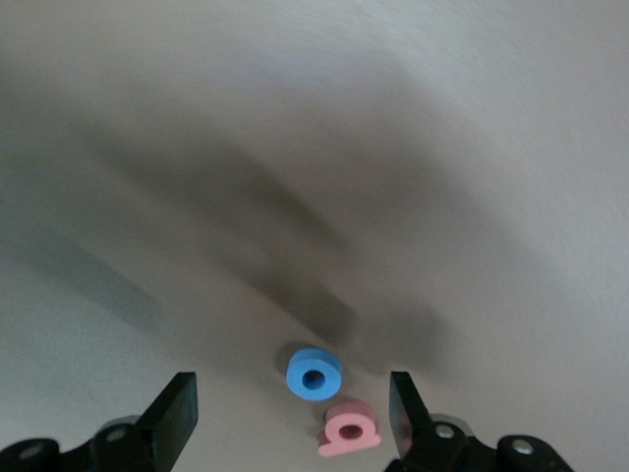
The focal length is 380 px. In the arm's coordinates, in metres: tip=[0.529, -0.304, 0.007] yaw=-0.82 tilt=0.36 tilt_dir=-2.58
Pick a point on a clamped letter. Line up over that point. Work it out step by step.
Clamped letter: at (350, 432)
Where the gripper would land: (295, 373)
Offset right in the image ≈ 0.025 m
Offset up in the image ≈ -0.039 m
Image right, in the arm's axes = (cos(yaw), sin(yaw)) = (cos(-0.82), sin(-0.82)) = (0.682, -0.731)
Image up, in the arm's axes = (-sin(yaw), cos(yaw)) = (0.731, 0.682)
Move = offset right × image right + offset up × image up = 0.025 × (0.682, -0.731) + (-0.039) × (0.731, 0.682) = (-0.011, -0.045) m
New position = tip + move = (0.529, -0.304) + (-0.011, -0.045) = (0.518, -0.349) m
Length of the move = √((-0.011)² + (-0.045)²) = 0.046 m
Lined up to begin with (within 0.02 m)? 0.046 ≥ 0.02, so no
